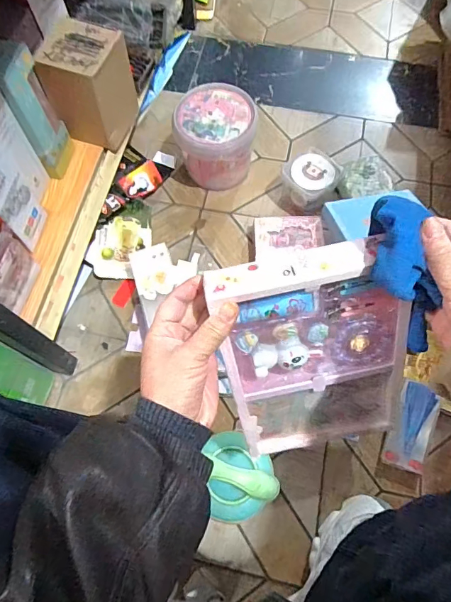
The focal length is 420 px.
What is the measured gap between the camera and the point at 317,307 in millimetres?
363

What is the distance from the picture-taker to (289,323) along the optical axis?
367 millimetres

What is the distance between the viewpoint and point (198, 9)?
38.82 inches

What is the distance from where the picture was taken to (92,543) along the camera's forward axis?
0.259 m

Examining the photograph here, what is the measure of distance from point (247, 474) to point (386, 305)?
309mm

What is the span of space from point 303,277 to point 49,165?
53.6cm

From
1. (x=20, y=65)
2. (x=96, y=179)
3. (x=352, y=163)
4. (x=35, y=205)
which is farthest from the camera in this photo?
(x=352, y=163)

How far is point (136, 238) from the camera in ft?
2.647

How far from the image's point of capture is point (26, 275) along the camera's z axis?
2.065 ft

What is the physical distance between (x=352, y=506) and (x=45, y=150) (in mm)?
710

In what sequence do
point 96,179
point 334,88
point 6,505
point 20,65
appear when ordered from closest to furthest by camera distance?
point 6,505 < point 20,65 < point 96,179 < point 334,88

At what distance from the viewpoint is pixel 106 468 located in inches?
10.79

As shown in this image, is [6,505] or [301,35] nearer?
[6,505]

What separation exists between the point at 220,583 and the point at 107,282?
0.515m

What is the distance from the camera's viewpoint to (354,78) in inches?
37.44

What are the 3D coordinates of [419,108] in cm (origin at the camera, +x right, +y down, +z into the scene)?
(42.0, -41.7, 91.2)

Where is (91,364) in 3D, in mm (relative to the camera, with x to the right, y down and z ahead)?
(-230, 109, 724)

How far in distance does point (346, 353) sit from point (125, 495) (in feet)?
0.764

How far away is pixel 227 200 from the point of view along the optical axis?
841mm

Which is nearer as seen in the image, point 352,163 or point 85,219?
point 85,219

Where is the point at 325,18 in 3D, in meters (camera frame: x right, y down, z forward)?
(0.242, -0.683, 1.018)

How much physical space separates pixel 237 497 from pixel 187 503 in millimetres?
292

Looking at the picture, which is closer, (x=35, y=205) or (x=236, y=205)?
(x=35, y=205)
